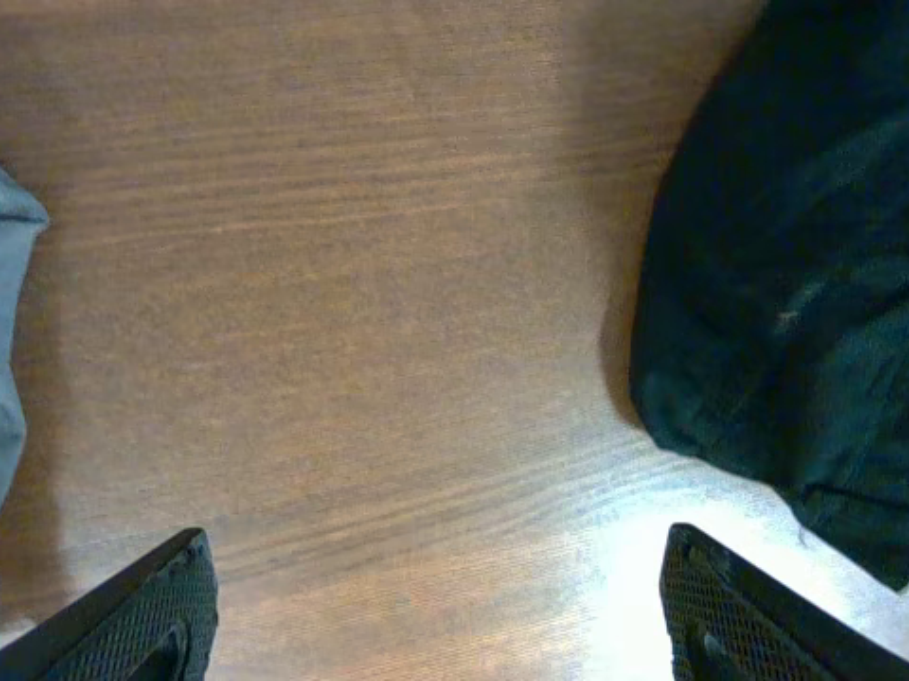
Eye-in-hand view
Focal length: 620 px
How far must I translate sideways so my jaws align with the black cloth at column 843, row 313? right by 19.1 cm
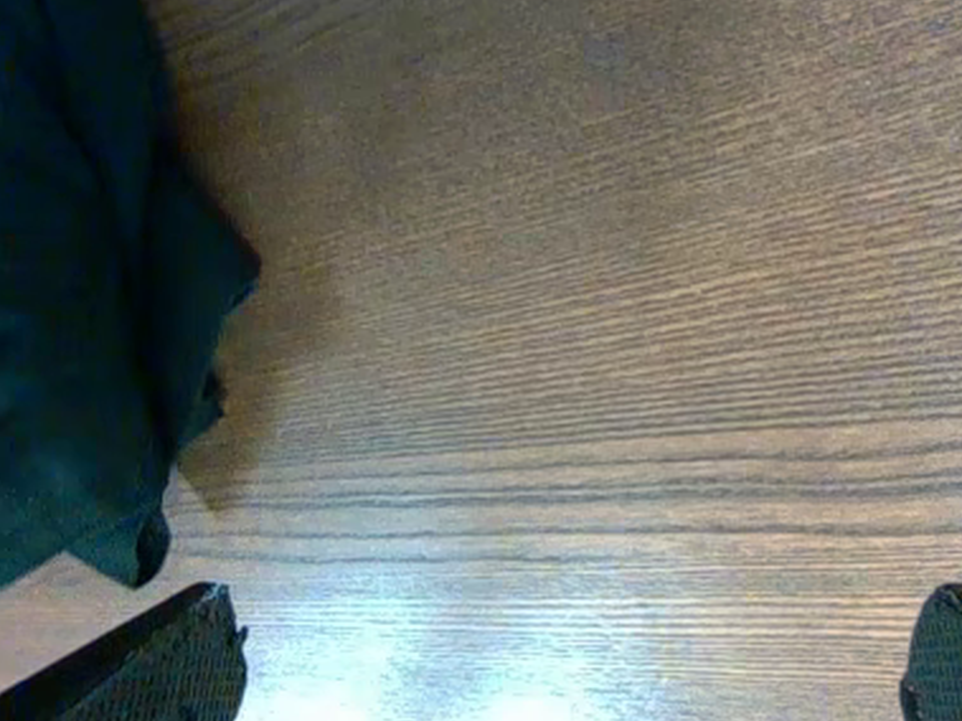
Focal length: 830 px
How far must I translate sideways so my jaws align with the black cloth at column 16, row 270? left by 16.1 cm
